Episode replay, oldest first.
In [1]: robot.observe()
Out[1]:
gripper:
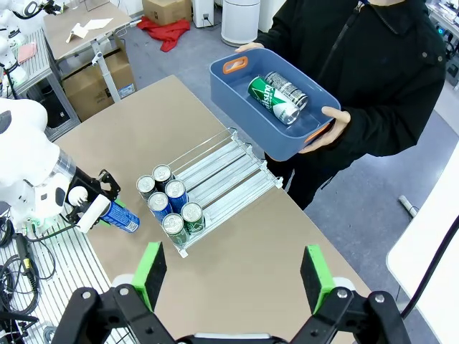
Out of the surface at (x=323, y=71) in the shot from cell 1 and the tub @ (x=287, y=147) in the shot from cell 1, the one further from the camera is the surface at (x=323, y=71) in the shot from cell 1.
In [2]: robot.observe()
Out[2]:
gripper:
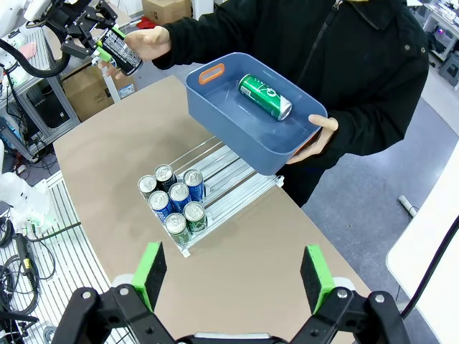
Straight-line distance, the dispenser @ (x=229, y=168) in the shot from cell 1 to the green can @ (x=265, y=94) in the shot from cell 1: 31.3 cm.
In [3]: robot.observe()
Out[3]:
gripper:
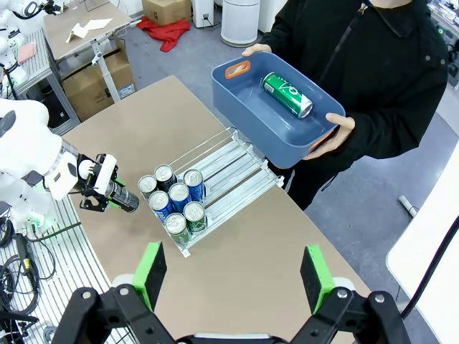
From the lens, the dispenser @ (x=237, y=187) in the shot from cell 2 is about 80.2 cm away.
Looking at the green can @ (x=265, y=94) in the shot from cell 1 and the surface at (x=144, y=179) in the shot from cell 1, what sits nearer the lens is the green can @ (x=265, y=94) in the shot from cell 1.
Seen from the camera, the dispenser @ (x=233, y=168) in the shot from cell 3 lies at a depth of 83.2 cm.
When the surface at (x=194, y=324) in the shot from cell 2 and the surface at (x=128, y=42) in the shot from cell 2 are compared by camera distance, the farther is the surface at (x=194, y=324) in the shot from cell 2.
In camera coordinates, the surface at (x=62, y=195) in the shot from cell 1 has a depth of 38.1 cm.
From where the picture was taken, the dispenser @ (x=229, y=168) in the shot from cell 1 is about 83.3 cm away.
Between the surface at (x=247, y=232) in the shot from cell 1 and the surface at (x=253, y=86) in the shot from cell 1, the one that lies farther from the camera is the surface at (x=247, y=232) in the shot from cell 1.
